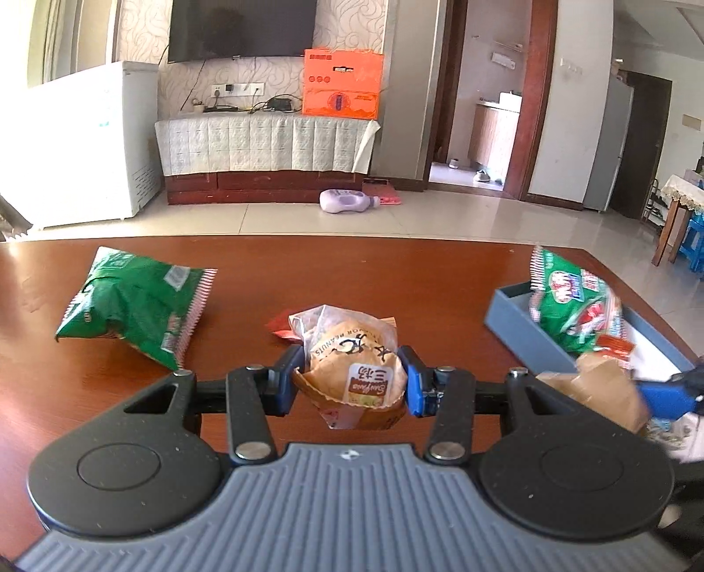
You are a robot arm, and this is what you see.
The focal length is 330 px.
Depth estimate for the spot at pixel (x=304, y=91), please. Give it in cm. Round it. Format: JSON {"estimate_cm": 159}
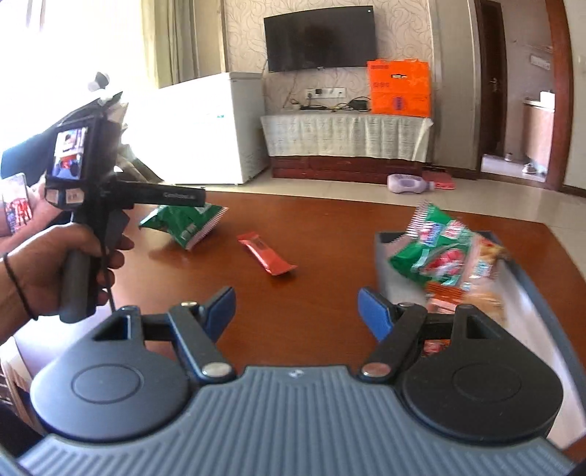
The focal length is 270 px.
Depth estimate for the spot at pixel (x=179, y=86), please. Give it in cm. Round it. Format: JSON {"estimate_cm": 189}
